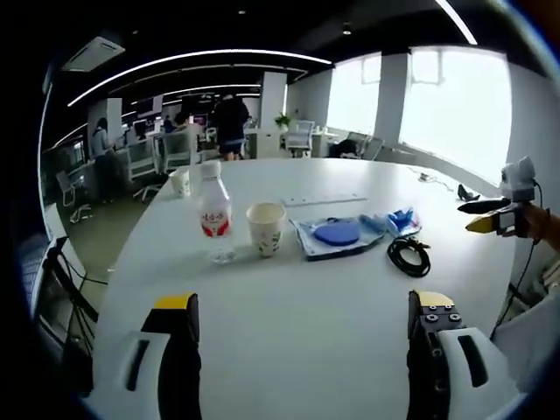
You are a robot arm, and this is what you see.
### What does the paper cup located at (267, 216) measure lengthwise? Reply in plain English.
It's 3.9 inches long.

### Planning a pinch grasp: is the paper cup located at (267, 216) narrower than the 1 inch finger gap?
No

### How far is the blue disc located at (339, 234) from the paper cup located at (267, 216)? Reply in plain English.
Just about 6.4 inches.

